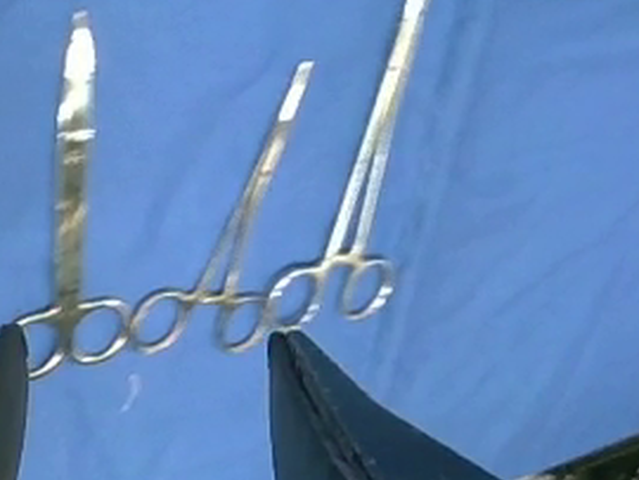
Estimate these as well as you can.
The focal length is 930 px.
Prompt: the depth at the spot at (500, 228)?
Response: about 45.9 cm

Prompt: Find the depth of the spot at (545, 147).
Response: about 45.0 cm

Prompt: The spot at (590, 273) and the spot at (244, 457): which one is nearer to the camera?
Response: the spot at (244, 457)

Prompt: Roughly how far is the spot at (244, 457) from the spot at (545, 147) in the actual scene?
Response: about 20.0 cm

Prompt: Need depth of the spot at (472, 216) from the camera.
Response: about 44.2 cm

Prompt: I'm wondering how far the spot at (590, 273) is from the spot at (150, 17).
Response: about 31.8 cm

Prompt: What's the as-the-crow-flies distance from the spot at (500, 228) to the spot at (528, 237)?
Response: about 2.6 cm

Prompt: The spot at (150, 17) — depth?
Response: about 29.5 cm

